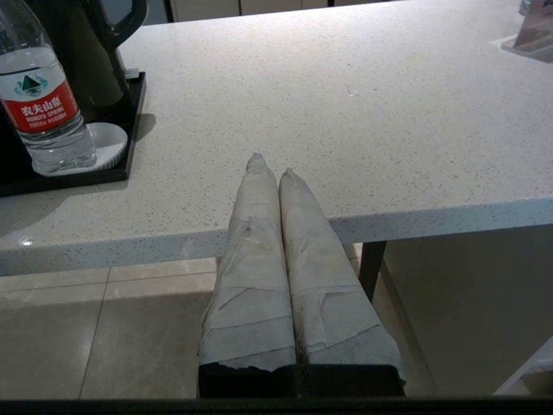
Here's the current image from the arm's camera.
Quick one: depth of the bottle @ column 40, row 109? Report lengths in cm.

32.2 cm

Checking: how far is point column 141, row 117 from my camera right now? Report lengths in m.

0.471 m

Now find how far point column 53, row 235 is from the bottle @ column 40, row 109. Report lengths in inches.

4.6 in

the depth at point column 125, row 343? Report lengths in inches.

46.0 in

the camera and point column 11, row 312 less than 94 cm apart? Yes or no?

No

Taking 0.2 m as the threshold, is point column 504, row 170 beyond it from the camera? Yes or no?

Yes

